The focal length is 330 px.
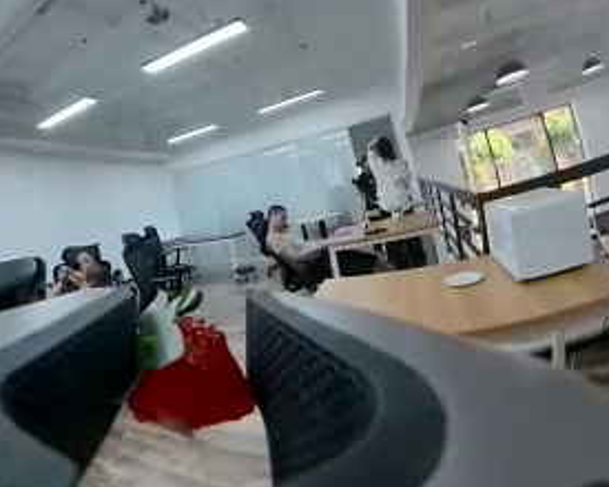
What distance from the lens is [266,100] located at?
6.42 meters

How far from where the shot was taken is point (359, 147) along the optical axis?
637.8 centimetres

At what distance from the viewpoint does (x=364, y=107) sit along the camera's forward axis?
6270 mm

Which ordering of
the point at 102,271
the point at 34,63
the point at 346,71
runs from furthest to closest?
1. the point at 346,71
2. the point at 34,63
3. the point at 102,271

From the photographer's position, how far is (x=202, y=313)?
420.5 centimetres

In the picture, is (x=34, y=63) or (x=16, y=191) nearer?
(x=34, y=63)

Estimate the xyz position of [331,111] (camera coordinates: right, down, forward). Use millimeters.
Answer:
(612, -2514, 6364)

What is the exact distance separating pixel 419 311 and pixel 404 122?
565.9cm

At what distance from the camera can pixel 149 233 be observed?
16.065 ft

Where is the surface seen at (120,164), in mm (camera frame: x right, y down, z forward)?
(-3750, -1478, 6074)

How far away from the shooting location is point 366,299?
1516mm

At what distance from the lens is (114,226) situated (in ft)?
19.08

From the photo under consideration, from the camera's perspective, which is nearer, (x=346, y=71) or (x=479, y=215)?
(x=479, y=215)

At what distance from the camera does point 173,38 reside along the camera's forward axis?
358.9 cm

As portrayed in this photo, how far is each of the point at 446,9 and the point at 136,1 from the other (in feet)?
15.75

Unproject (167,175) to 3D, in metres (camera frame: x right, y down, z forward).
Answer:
(-3.148, -1.472, 7.246)

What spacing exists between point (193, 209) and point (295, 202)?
7.151 feet

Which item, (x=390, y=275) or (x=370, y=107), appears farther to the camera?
(x=370, y=107)

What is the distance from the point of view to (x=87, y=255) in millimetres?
2215

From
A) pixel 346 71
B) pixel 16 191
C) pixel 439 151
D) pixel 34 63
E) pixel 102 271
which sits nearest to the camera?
pixel 102 271

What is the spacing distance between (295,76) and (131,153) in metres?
3.74

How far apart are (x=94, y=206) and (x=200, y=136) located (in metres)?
2.75

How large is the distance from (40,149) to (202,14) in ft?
11.37
